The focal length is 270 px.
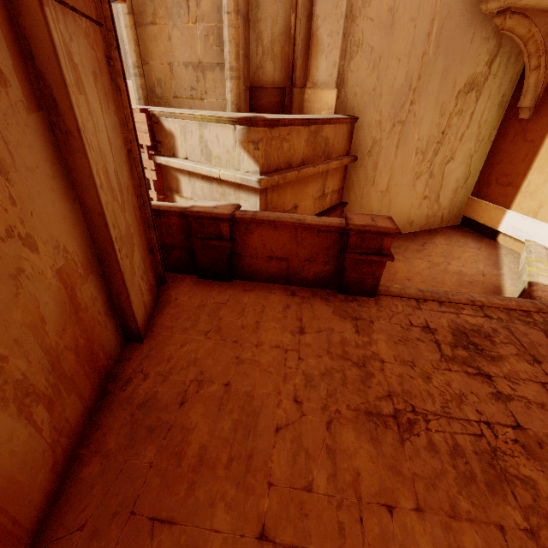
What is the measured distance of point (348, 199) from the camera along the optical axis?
26.1 ft

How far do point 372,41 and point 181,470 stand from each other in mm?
8310

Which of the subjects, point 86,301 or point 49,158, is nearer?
point 49,158

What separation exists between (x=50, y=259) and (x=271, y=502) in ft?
8.24

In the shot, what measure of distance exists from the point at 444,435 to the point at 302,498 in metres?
1.48

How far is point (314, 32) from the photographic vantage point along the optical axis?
19.3 ft

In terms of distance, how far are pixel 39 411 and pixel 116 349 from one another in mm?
1234

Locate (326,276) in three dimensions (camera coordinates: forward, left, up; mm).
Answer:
(4422, -850, -35)

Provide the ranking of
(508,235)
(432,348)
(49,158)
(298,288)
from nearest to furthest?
(49,158)
(432,348)
(298,288)
(508,235)

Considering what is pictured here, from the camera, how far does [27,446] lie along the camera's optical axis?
1.82m

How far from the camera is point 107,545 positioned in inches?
73.1

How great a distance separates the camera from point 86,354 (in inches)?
101

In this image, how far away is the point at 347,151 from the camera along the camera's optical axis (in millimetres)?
7105

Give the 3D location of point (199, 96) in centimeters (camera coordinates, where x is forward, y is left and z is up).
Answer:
(670, 183, 434)

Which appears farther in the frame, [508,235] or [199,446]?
[508,235]

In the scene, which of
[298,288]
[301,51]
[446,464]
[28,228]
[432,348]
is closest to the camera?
[28,228]

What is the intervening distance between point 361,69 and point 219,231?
5417 mm

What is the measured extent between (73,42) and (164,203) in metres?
2.33

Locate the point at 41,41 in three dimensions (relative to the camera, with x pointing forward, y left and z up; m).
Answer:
(1.88, 1.60, 1.60)

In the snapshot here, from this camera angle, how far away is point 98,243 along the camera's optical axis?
2707 millimetres

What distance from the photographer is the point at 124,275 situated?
2916mm

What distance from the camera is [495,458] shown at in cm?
242
